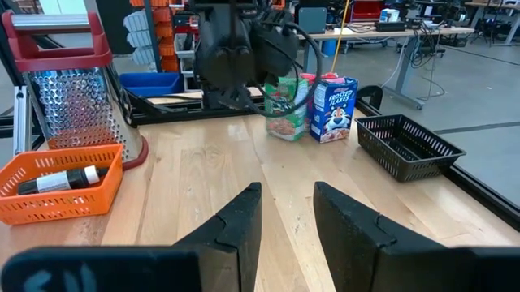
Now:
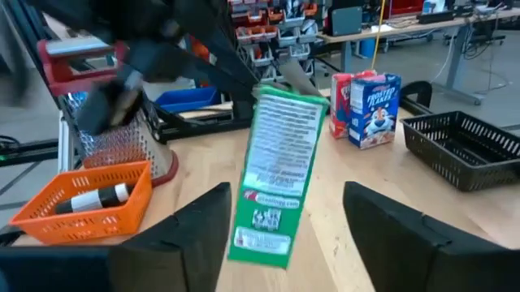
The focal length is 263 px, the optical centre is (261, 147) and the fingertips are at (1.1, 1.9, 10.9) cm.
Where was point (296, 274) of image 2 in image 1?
[264, 246]
